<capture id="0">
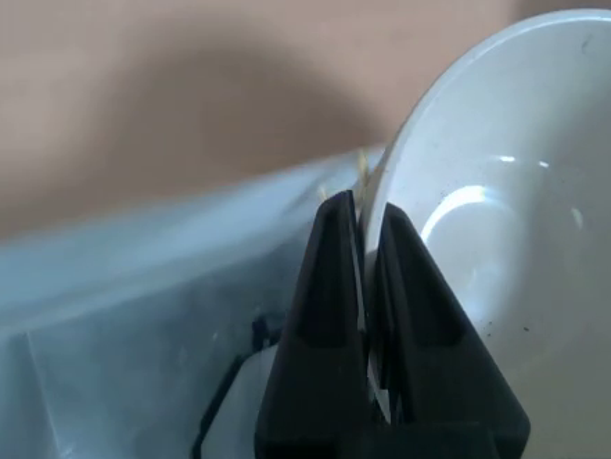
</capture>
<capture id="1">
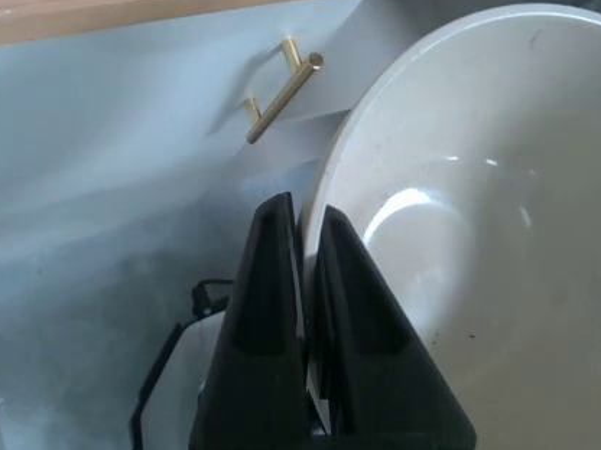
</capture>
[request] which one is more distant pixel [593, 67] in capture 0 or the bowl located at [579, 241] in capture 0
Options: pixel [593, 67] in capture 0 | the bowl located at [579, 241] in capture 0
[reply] the bowl located at [579, 241] in capture 0
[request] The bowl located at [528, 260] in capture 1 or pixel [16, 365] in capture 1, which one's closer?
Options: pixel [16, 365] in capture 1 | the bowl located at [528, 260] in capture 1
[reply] the bowl located at [528, 260] in capture 1
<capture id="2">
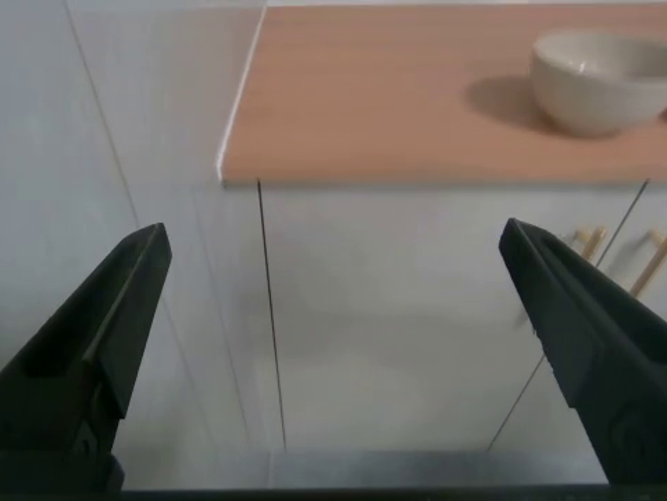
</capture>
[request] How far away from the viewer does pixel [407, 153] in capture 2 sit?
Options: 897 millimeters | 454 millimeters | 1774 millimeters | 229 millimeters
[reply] 454 millimeters
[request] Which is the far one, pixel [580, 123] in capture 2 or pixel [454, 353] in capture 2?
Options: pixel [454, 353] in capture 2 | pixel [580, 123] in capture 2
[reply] pixel [454, 353] in capture 2
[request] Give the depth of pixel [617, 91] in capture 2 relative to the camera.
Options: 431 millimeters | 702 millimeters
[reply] 431 millimeters
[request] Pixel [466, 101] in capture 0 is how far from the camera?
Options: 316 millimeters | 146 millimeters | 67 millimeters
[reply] 146 millimeters
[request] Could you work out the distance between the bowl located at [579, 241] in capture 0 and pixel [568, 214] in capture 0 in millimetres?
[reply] 13 millimeters.
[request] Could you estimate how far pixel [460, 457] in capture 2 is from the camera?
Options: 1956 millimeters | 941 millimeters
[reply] 941 millimeters
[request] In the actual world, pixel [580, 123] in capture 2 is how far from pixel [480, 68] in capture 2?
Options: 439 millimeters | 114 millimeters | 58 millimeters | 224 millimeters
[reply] 224 millimeters
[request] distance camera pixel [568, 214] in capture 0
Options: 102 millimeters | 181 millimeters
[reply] 181 millimeters
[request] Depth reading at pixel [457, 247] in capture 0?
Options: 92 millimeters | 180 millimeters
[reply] 180 millimeters
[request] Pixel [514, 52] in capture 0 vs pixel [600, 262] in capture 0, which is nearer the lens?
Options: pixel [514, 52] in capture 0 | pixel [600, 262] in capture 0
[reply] pixel [514, 52] in capture 0
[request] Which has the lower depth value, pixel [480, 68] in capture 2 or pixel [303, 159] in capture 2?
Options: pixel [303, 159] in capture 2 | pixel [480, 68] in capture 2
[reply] pixel [303, 159] in capture 2
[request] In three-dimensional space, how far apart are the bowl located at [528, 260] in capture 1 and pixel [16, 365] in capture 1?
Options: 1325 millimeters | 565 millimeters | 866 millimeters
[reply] 866 millimeters
